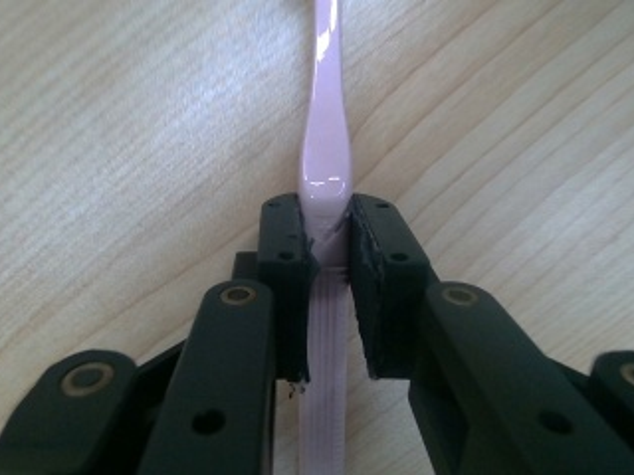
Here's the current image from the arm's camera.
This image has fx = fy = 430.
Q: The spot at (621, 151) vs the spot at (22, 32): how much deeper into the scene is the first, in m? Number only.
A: 0.023
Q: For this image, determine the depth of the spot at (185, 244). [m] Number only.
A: 0.119
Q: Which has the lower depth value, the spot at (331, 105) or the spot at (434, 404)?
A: spot at (434, 404)
